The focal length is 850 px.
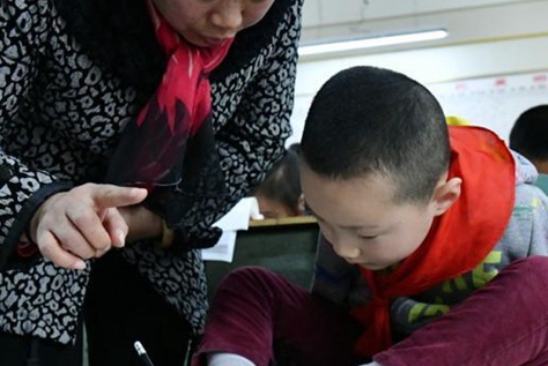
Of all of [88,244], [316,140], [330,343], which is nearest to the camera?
[88,244]

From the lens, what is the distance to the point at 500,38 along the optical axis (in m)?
6.40

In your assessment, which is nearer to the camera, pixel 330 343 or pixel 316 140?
pixel 316 140

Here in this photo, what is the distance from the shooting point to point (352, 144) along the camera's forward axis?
1.01 metres

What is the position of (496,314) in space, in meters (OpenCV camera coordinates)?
(0.25, 0.15, 0.93)

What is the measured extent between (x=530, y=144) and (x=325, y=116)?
76.2 inches

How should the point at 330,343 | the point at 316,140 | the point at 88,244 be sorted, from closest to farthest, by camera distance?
the point at 88,244 < the point at 316,140 < the point at 330,343

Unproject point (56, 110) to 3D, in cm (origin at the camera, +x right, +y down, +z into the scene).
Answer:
(-27, -9, 106)

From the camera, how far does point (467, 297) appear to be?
105 cm

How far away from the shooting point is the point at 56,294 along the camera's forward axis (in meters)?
1.06

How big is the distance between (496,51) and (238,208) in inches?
192

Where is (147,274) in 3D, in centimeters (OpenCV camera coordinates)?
(-18, 13, 119)

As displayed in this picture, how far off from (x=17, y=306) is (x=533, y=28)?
19.3 feet

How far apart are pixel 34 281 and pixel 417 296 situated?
511 mm

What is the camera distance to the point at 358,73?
1.09 metres

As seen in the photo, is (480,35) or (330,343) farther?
(480,35)

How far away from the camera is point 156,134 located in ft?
3.45

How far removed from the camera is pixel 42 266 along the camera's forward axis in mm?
1045

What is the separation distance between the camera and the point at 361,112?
1.03m

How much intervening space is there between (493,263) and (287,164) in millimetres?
1980

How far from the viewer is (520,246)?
114cm

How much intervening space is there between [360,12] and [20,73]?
598 centimetres

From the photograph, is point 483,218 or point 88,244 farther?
point 483,218
